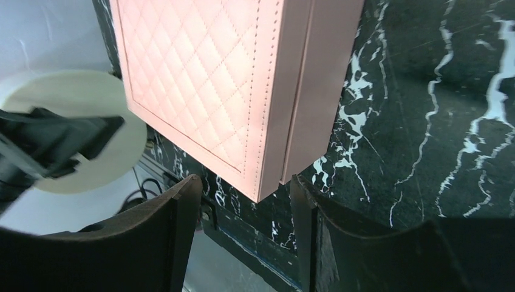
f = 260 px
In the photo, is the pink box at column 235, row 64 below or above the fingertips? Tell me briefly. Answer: The pink box at column 235, row 64 appears above the fingertips in the photo.
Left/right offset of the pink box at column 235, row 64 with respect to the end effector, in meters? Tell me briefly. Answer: I'd say 0.007 m to the left.
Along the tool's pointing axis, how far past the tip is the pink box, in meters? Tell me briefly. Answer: It's 0.078 m.
